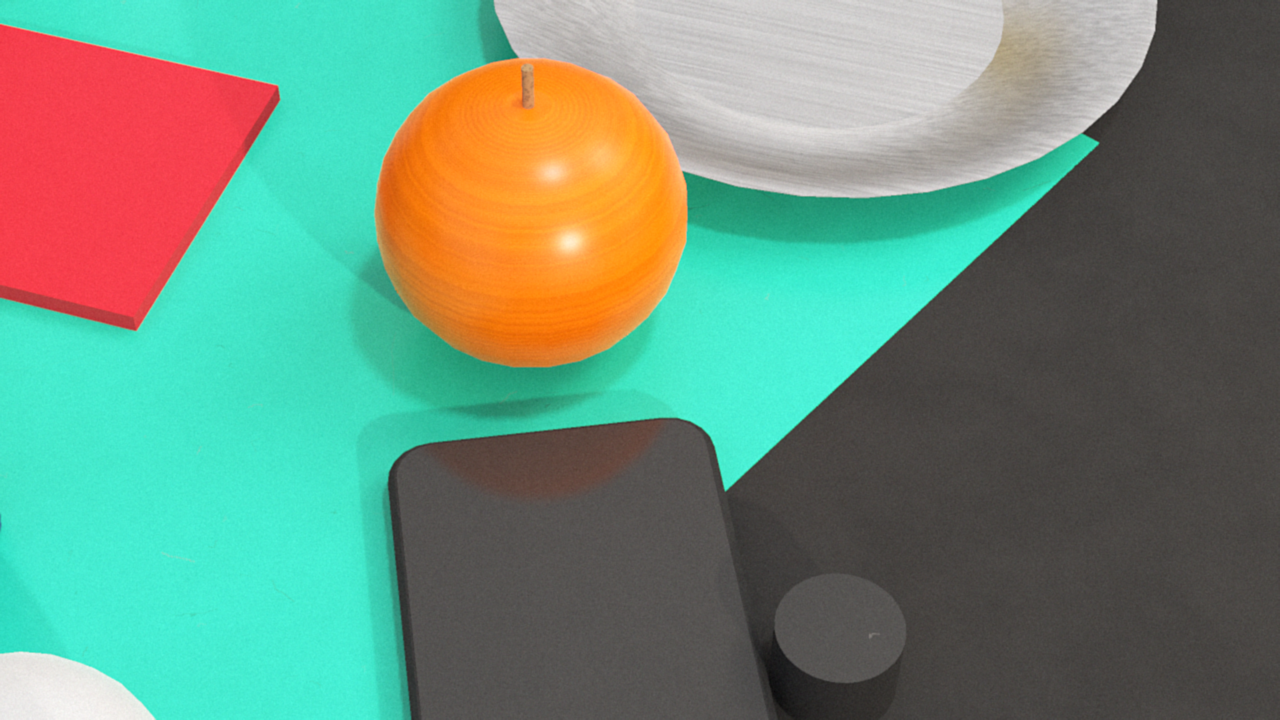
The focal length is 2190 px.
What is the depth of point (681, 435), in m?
0.463
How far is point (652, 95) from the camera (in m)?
0.531
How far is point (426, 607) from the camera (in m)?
0.433
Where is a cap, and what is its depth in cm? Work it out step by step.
Pixel: (836, 649)
Edge pixels: (772, 641), (902, 655)
Apparent size = √((902 - 772)² + (655 - 641)²) = 131 px
Actual size ≈ 2.5 cm
Depth = focal length × actual size / apparent size = 2190 × 2.5 / 131 = 41.8 cm
